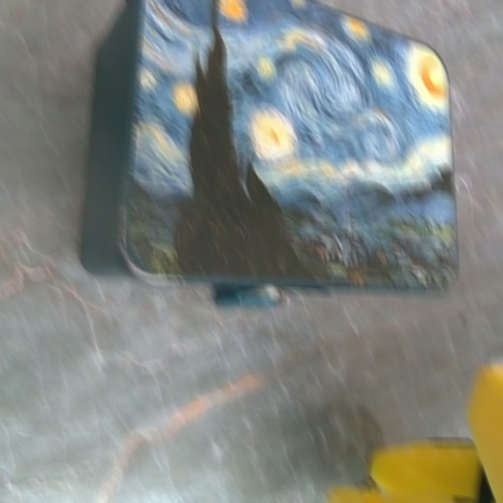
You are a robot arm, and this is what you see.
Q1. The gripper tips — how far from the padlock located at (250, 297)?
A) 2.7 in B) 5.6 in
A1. B

